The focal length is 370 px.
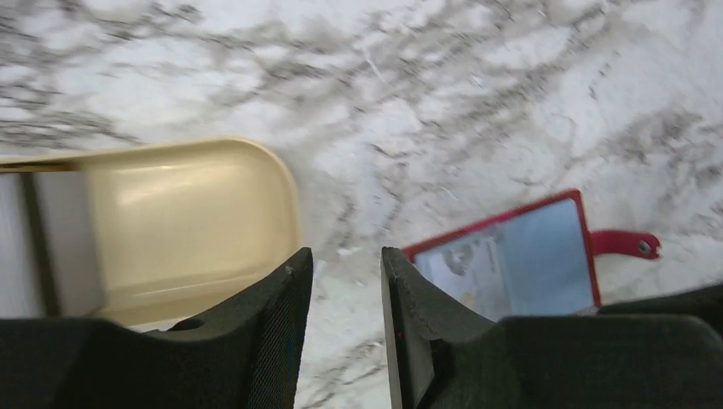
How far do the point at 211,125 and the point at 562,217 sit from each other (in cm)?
26.5

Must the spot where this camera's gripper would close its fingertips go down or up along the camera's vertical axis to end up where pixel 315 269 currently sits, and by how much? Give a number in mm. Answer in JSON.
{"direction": "down", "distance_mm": 25}

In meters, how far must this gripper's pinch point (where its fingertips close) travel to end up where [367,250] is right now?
0.123

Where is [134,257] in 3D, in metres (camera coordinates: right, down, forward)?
(-0.152, 0.032, 0.242)

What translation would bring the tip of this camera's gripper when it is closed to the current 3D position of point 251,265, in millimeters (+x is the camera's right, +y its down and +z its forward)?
(-71, 21, 108)

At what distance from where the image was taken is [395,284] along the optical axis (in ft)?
0.361

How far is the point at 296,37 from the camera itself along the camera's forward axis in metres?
0.246

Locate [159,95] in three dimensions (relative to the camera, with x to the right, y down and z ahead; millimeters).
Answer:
(-131, -73, 235)

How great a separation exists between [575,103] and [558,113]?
1.8cm

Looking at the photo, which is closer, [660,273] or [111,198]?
[111,198]

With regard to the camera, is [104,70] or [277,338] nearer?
[277,338]

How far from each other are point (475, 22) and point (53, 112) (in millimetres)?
286

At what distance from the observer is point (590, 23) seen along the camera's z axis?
0.933 ft

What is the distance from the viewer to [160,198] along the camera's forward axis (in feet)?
0.791

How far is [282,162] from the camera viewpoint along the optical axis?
0.253 m

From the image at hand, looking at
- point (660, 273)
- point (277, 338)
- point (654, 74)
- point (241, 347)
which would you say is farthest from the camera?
point (660, 273)

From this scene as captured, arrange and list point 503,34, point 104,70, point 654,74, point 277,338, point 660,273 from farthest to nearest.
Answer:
point 660,273
point 654,74
point 503,34
point 104,70
point 277,338

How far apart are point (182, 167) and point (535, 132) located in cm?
25.8

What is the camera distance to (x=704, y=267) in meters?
0.331

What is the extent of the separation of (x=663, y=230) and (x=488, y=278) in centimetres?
17.4

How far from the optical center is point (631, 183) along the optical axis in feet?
1.006

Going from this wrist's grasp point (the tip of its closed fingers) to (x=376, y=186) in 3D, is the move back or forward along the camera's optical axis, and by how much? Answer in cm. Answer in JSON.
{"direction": "forward", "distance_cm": 11.8}

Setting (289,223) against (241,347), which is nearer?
(241,347)

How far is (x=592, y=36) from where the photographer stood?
0.937 ft

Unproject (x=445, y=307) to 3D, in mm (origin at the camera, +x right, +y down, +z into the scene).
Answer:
(19, 23, 85)

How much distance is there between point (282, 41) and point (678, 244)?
0.370 metres

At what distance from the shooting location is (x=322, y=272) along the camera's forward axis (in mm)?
267
